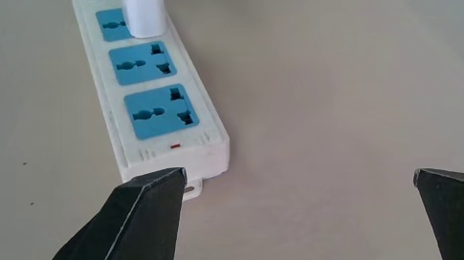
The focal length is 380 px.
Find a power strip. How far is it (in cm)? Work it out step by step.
Location: (163, 119)
Endpoints: (99, 98), (195, 71)
Span in the image = √((195 − 99)² + (98 − 71)²) = 100 px
True span ≈ 5.7 cm
Distance = focal length × true span / span in the image = 380 × 5.7 / 100 = 21.7 cm
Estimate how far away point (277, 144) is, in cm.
25.0
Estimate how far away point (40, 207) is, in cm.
20.0
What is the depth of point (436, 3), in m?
0.39
